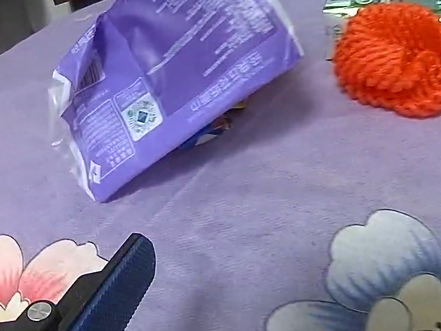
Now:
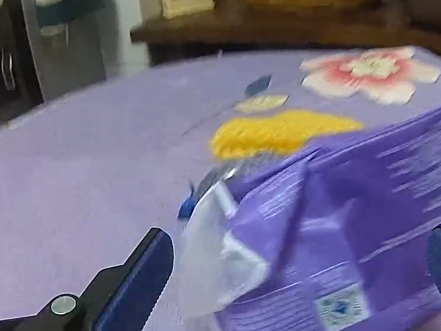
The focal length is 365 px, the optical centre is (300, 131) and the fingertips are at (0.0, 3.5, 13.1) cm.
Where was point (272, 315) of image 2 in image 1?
[94, 129]
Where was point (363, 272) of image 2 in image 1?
[151, 83]
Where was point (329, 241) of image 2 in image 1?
[125, 65]
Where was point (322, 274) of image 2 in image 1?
[124, 91]
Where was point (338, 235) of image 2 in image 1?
[131, 59]
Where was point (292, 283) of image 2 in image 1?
[103, 101]
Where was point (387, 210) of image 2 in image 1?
[161, 31]
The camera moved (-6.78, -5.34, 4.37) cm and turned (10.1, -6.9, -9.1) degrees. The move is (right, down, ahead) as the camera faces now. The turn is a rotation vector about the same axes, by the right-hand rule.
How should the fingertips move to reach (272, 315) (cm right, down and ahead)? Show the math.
Match in image 1: (94, 129)
Lens distortion: too large to triangulate
Depth ≈ 14.5 cm
Right of the camera ≈ -1.2 cm
Down from the camera ≈ 8.0 cm
From the fingertips = (right, down, depth) - fingertips = (-1.2, 8.0, 14.5) - (0.0, 3.5, 13.1) = (-1.2, 4.5, 1.4) cm
Is that point where the fingertips would close? no
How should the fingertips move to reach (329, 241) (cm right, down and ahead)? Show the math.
Match in image 1: (125, 65)
Lens distortion: too large to triangulate
Depth ≈ 14.7 cm
Right of the camera ≈ 1.2 cm
Down from the camera ≈ 4.6 cm
From the fingertips = (right, down, depth) - fingertips = (1.2, 4.6, 14.7) - (0.0, 3.5, 13.1) = (1.2, 1.1, 1.6) cm
Is that point where the fingertips would close? maybe
